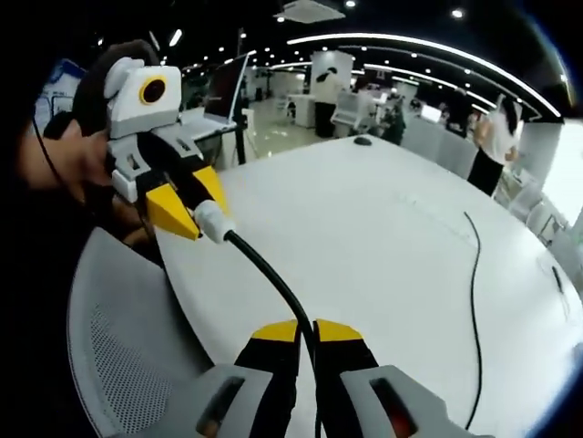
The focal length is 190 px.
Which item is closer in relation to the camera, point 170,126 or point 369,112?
point 170,126

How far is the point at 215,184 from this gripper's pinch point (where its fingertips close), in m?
0.123

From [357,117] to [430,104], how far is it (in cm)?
145.5

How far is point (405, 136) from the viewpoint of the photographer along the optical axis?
0.934 m

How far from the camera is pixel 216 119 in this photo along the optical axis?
0.553m

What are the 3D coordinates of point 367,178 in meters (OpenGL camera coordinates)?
(0.219, 0.157, -0.588)

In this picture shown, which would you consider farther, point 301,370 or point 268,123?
point 268,123

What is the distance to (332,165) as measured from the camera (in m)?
0.644

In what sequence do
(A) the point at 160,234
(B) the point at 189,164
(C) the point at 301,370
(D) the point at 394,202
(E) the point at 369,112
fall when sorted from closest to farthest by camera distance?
1. (B) the point at 189,164
2. (C) the point at 301,370
3. (A) the point at 160,234
4. (D) the point at 394,202
5. (E) the point at 369,112

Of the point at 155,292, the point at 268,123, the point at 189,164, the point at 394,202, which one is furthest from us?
the point at 268,123

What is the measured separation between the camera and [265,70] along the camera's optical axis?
13.953 feet

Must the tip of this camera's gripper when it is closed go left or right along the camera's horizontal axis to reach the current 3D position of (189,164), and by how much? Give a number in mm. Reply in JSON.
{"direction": "left", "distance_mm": 100}

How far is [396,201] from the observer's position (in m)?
0.498

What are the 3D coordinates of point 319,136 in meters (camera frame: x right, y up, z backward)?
(0.358, 1.694, -3.334)

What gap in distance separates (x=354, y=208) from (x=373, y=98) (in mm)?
3002

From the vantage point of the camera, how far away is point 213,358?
0.194 m

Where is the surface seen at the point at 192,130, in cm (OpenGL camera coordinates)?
(-36.0, 32.3, -51.3)

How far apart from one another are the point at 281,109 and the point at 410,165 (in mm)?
4387

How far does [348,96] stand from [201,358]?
318.6 centimetres

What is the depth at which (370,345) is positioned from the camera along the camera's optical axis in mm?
218

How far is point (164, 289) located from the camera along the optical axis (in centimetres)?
26.3

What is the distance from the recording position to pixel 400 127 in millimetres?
2031

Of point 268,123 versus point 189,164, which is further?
point 268,123

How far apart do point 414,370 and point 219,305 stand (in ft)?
1.009

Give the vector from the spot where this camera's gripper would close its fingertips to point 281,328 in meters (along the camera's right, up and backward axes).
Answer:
(-0.014, 0.010, 0.038)

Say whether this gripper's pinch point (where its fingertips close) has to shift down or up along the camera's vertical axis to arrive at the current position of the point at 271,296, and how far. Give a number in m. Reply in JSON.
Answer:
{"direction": "down", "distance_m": 0.043}

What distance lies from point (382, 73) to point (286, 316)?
12.364ft
